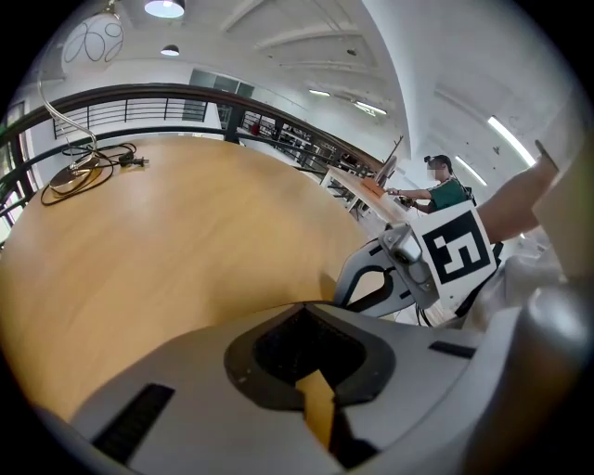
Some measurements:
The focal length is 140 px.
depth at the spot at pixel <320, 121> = 502.5 cm
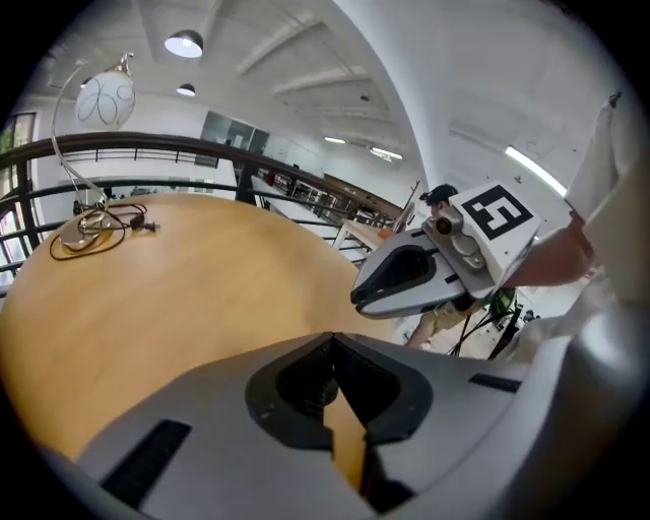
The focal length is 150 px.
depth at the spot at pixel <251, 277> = 31.8 cm
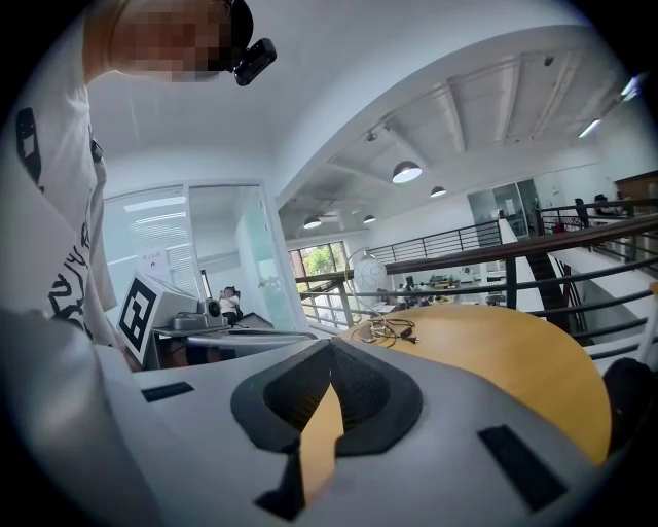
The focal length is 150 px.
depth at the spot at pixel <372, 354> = 7.8 cm
